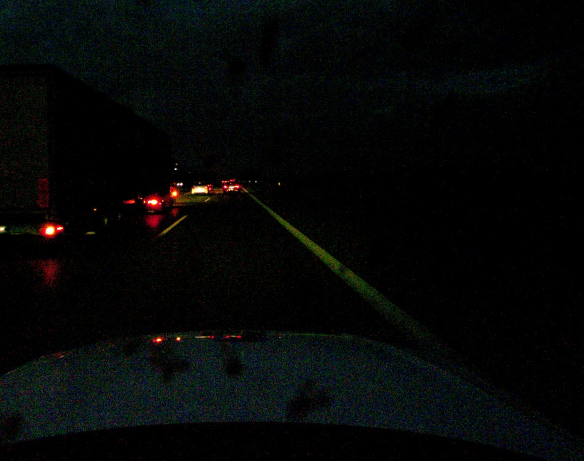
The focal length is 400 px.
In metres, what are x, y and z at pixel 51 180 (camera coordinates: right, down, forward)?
(-4.78, -0.94, 7.35)

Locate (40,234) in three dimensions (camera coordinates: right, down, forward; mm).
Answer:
(-4951, 115, 7370)

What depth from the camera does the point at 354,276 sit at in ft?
21.4

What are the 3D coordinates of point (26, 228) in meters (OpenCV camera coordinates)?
(-4.77, 0.00, 6.68)

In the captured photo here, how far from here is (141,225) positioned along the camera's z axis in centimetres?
1350

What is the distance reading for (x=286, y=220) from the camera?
1513 cm

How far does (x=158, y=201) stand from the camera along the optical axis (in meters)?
18.8

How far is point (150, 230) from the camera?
1203cm

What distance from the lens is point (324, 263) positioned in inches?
294

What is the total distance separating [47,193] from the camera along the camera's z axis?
7.20 metres

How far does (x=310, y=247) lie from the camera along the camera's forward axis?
9141 millimetres

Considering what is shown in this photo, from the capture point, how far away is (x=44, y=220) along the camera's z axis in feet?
24.3
